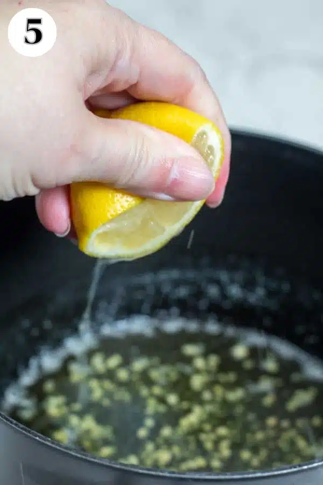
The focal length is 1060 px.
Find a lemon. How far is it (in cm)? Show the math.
Pixel: (136, 214)
Opposite edges: (95, 257), (197, 115)
Size in pixels = √((197 − 95)² + (257 − 115)²) = 175 px
Physical size ≈ 6.8 cm
Depth = focal length × physical size / size in pixels = 1060 × 6.8 / 175 = 41.2 cm
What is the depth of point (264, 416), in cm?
52.0
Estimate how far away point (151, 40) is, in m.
0.40
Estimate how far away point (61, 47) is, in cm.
35.5
